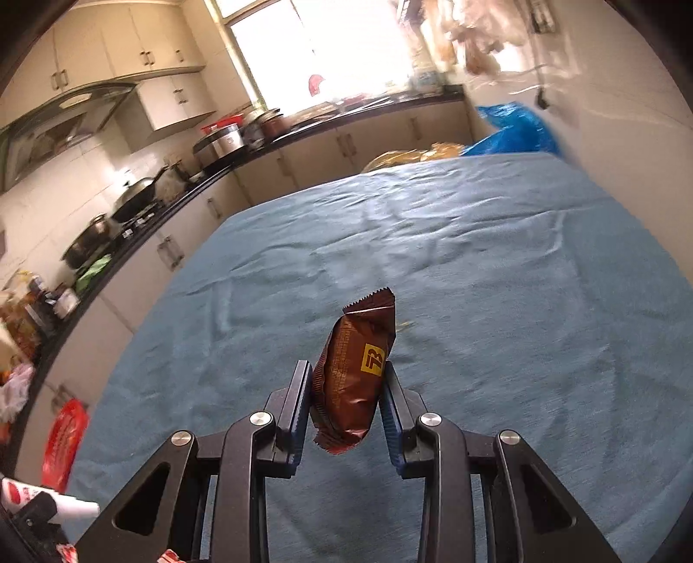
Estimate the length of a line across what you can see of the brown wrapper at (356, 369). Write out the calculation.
True size ≈ 2.7 cm
Edges: (318, 360), (383, 376)
Size in pixels = √((383 − 318)² + (376 − 360)²) = 67 px
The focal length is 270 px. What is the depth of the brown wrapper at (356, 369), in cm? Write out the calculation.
Depth = focal length × true size ÷ size in pixels = 270 × 2.7 ÷ 67 = 10.9 cm
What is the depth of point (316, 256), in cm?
29.1
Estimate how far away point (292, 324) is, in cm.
22.3
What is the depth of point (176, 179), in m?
1.38
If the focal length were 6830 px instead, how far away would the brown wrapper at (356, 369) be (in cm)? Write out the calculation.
Depth = focal length × true size ÷ size in pixels = 6830 × 2.7 ÷ 67 = 275.2 cm
